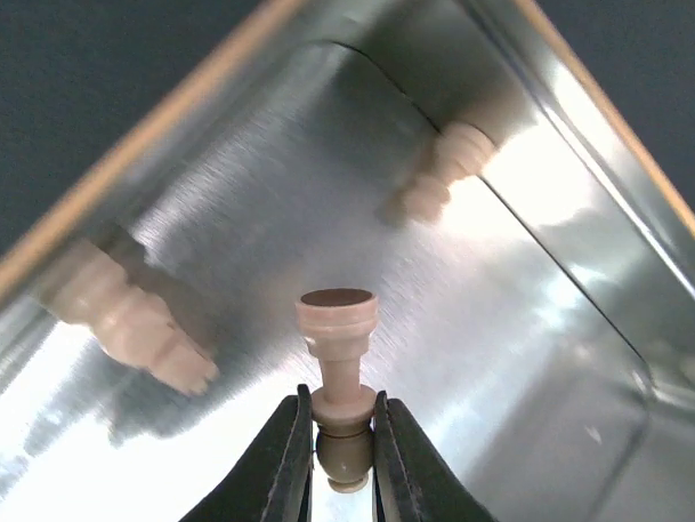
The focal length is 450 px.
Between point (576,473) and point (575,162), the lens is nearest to point (575,162).
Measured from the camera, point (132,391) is 11.3 cm away.
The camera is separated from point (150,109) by 11.4 cm.
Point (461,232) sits 14.3 cm from the camera.
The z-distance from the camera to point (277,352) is 12.6 cm.
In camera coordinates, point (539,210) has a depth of 13.3 cm.
